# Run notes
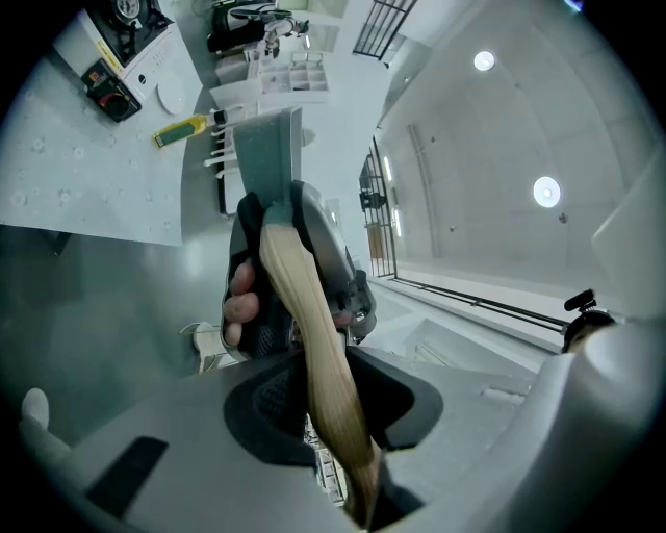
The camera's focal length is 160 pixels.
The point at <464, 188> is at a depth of 352 cm.
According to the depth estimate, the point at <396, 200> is 666 cm from the camera.
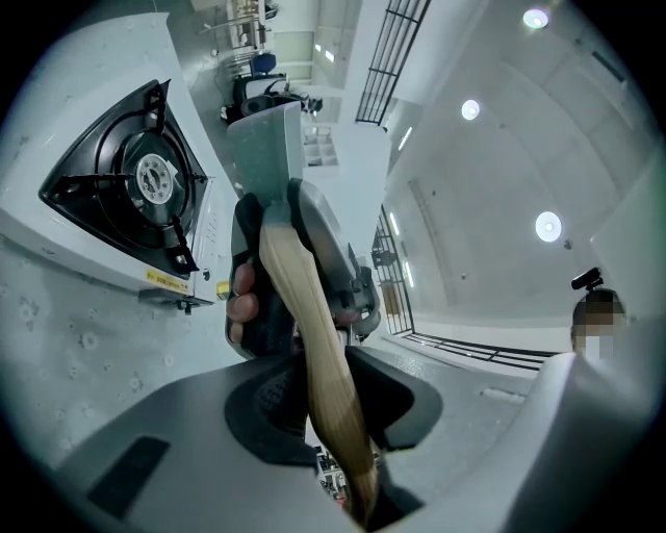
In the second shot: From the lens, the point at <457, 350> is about 230 cm away.
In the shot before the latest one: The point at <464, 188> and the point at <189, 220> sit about 616 cm from each other.
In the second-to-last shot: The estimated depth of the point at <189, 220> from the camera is 137 cm.
